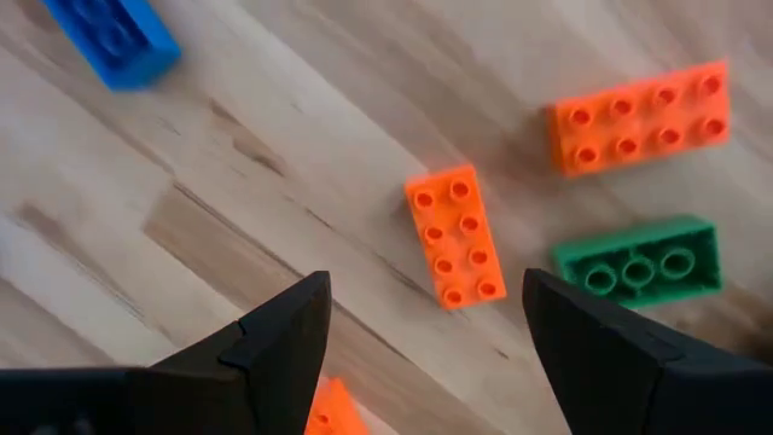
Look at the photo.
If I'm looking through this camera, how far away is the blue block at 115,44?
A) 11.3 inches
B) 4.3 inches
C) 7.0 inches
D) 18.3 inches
C
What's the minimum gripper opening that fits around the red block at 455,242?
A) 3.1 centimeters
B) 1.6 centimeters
A
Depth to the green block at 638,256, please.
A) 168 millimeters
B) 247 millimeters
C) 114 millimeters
A
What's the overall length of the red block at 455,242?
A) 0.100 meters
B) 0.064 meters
B
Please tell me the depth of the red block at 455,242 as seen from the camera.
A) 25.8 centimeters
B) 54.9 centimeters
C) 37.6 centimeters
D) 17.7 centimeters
D
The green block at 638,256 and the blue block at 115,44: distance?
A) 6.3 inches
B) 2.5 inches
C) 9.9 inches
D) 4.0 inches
C
